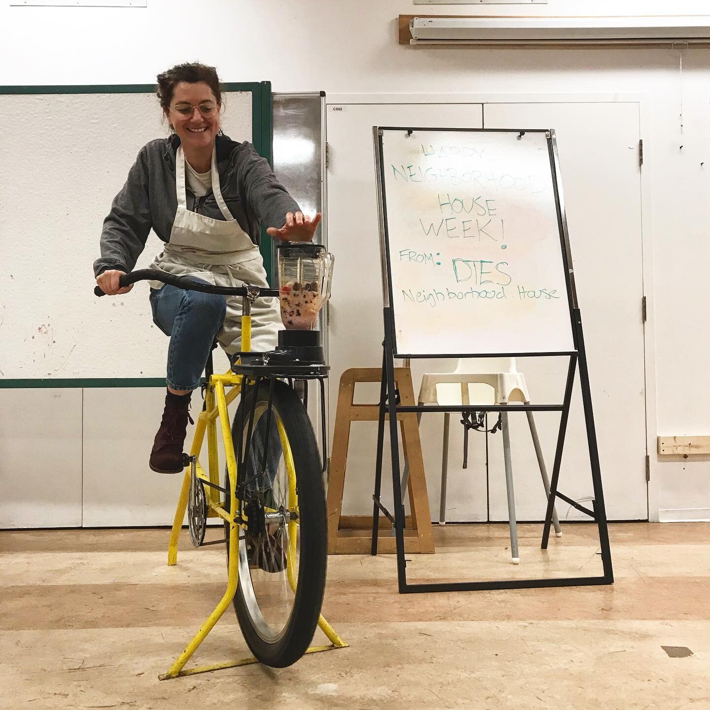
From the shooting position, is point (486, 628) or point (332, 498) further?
point (332, 498)

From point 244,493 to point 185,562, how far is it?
1026mm

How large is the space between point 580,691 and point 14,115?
279cm

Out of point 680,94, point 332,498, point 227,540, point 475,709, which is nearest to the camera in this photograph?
point 475,709

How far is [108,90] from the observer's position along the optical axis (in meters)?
2.71

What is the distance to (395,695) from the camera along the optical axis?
4.36 feet

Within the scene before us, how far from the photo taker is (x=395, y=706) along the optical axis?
1282mm

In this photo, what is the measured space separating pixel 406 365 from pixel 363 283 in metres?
0.47

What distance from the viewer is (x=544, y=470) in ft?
8.66

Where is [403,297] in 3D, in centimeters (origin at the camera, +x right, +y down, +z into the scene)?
(16, -19, 225)

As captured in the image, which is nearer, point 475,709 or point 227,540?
point 475,709

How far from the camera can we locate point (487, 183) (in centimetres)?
239

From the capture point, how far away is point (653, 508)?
2.95 m

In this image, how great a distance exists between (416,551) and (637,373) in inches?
51.5

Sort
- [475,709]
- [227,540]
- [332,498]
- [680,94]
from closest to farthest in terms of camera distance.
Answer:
[475,709], [227,540], [332,498], [680,94]

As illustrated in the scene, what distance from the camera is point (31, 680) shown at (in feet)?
4.66

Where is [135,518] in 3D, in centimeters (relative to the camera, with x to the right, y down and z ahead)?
(-95, 71, 292)

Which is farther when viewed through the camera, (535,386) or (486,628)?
(535,386)

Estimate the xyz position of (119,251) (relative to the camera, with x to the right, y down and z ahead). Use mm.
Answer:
(-653, -286, 1871)

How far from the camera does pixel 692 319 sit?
301 centimetres

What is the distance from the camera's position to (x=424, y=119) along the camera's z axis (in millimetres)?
2965

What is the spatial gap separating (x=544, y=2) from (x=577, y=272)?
120cm

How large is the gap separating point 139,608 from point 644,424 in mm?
2193
